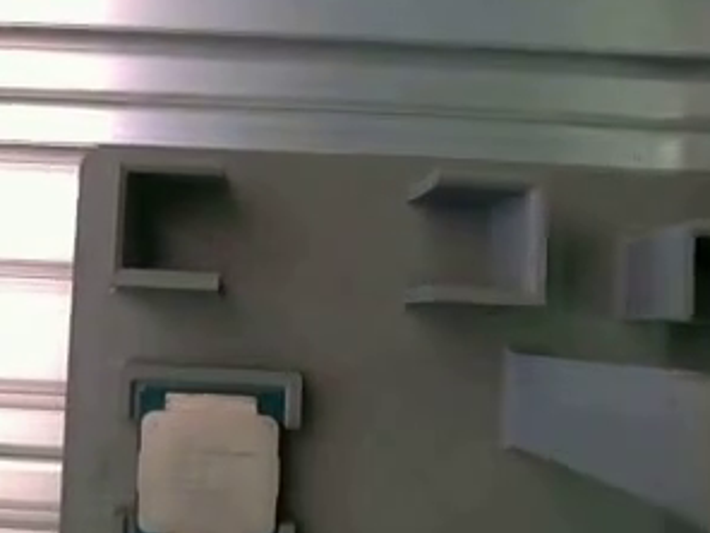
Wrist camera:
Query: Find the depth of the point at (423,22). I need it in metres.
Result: That's 0.330 metres.
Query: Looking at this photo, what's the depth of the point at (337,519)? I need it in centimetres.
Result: It's about 31.0 centimetres away.
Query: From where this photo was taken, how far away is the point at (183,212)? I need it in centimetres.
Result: Approximately 30.8 centimetres.
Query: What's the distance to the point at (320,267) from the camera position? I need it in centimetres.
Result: That's 31.4 centimetres.
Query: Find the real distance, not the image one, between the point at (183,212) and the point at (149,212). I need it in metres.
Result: That's roughly 0.011 metres.
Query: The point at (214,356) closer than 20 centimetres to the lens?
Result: No.
